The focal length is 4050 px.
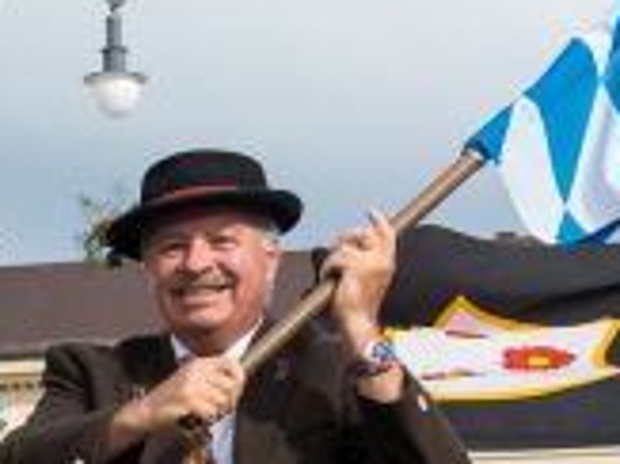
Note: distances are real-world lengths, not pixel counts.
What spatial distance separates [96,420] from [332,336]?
39 cm

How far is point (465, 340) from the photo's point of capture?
12668mm

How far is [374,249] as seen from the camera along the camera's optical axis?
20.2 ft

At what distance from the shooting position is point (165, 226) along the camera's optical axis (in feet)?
21.1

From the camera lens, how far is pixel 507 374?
12.6 m

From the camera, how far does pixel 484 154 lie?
25.0 ft

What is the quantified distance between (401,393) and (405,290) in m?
6.65

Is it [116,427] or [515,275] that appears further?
[515,275]

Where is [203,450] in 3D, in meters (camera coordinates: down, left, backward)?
(0.35, 0.17, -6.51)

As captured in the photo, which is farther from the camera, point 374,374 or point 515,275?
point 515,275

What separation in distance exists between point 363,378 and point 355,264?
0.19m

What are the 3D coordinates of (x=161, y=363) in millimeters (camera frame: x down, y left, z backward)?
(216, 245, -6703)

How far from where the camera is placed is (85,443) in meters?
6.38

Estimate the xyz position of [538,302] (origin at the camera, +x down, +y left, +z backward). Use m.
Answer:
(0.22, -0.71, -12.54)

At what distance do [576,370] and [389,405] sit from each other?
20.7ft

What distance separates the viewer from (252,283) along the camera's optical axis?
6.44m

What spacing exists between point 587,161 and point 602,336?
12.5 ft

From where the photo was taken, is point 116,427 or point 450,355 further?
point 450,355

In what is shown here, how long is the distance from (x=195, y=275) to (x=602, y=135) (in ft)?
8.43

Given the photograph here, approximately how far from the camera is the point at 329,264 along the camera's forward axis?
6.20 metres

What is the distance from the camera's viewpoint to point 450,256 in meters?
12.8
